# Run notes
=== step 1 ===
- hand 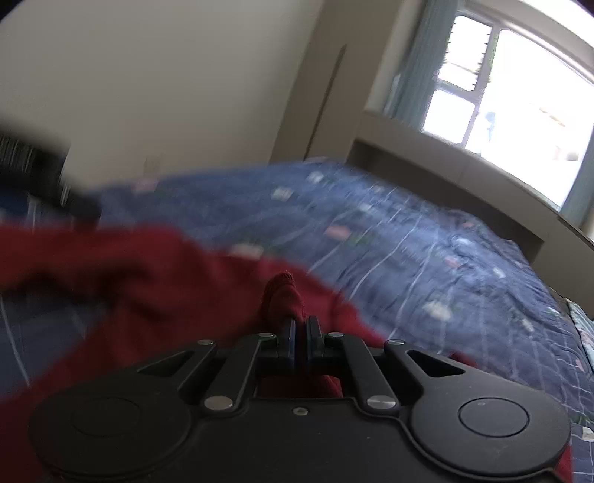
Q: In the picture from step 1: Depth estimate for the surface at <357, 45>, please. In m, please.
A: 1.37 m
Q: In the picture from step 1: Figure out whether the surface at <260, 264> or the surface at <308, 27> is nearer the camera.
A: the surface at <260, 264>
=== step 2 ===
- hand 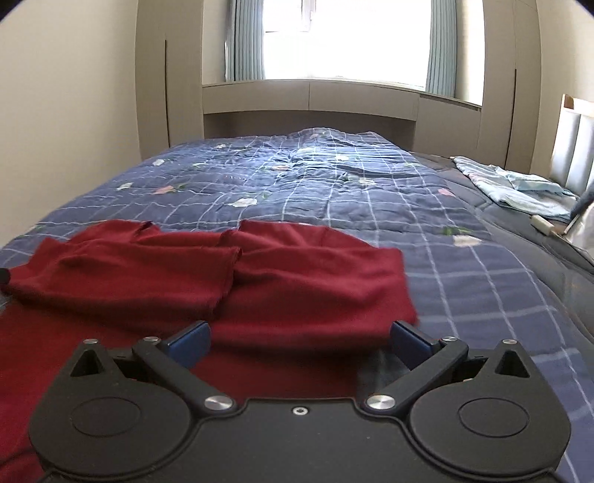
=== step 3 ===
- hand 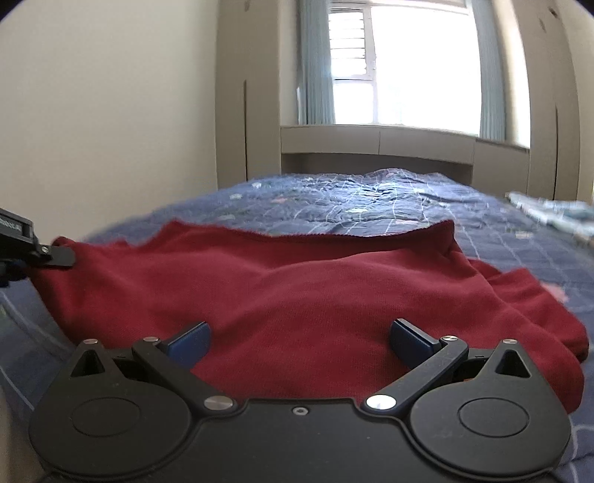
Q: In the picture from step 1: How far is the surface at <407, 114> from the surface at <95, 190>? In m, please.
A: 2.03 m
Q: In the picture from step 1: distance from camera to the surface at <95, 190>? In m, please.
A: 0.34 m
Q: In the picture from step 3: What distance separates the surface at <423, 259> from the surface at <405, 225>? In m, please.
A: 0.19 m
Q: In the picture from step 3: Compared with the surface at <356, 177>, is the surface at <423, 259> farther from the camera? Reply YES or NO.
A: NO
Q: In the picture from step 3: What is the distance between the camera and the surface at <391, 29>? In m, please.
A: 1.83 m
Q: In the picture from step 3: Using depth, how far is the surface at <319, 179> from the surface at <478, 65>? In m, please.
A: 2.00 m
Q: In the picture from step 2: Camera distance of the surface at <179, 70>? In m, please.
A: 1.41 m
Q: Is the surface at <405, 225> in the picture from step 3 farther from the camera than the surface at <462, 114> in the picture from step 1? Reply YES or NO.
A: NO
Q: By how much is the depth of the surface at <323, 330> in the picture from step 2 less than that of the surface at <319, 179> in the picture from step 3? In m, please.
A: 1.02 m
